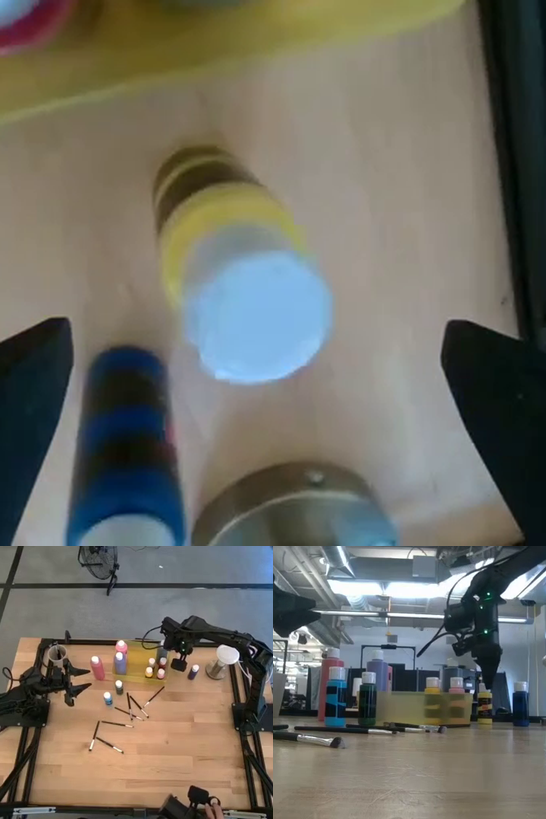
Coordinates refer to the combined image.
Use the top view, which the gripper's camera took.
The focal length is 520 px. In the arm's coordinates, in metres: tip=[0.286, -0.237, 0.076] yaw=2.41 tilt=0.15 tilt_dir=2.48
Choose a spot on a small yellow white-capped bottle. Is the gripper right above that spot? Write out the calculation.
Small yellow white-capped bottle: at (246, 296)
Where the gripper would land: (265, 342)
Gap right in the image ≈ -0.007 m
Gap up in the image ≈ 0.017 m
Image right, in the arm's axes = (cos(yaw), sin(yaw)) = (cos(2.41), sin(2.41)) = (-0.744, 0.668)
Image up, in the arm's axes = (-sin(yaw), cos(yaw)) = (-0.668, -0.744)
Move = gap right × image right + gap up × image up = -0.007 × (-0.744, 0.668) + 0.017 × (-0.668, -0.744) = (-0.006, -0.017) m
Target = tip + move = (0.286, -0.237) + (-0.006, -0.017) = (0.280, -0.254) m
Distance to move = √((-0.006)² + (-0.017)²) = 0.018 m
Lined up (within 0.02 m)? 0.018 < 0.02, so yes
